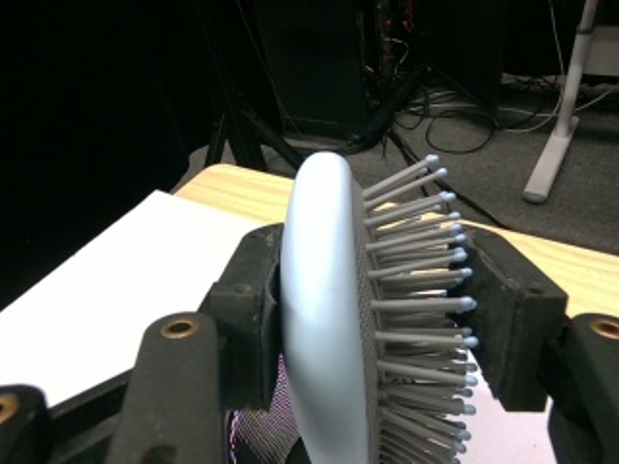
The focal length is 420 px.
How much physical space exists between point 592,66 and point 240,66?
1.11m

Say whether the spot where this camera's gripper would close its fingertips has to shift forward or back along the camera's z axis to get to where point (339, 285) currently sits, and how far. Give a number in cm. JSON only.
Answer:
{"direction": "back", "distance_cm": 3.6}

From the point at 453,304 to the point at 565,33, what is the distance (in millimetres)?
1747

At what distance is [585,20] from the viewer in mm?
1134

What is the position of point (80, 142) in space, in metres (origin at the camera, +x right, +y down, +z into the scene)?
(-0.616, -0.243, 1.161)

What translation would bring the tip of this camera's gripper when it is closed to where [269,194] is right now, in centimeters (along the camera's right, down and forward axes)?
(-6.2, -5.2, 39.7)

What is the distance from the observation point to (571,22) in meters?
1.38

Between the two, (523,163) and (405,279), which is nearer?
(405,279)

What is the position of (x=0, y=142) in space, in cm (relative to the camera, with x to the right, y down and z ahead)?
(-70.8, -20.7, 99.9)

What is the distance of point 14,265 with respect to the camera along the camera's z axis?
43.02 inches

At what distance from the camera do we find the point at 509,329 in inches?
2.86

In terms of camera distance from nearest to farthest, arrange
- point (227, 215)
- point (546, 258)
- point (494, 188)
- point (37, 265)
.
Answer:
point (546, 258)
point (227, 215)
point (37, 265)
point (494, 188)

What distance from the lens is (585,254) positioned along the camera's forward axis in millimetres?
352

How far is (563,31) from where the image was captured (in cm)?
142.8

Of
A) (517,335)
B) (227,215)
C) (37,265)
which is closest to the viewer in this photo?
(517,335)

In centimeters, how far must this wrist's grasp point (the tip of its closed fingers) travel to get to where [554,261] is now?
31.1

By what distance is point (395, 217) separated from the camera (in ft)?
0.32

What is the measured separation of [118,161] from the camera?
50.61 inches

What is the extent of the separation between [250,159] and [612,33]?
3.921 feet

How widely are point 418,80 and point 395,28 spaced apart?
0.26 m

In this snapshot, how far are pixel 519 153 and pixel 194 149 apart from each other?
1193 mm

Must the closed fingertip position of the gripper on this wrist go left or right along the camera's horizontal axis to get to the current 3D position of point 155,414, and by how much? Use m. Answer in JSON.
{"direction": "left", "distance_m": 0.033}

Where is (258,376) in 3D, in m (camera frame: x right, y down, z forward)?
(-0.009, 0.025, 0.075)

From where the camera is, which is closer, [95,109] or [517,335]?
[517,335]

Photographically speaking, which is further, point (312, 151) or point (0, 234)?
point (312, 151)

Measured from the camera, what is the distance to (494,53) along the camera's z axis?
135.9 centimetres

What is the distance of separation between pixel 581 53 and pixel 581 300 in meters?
1.21
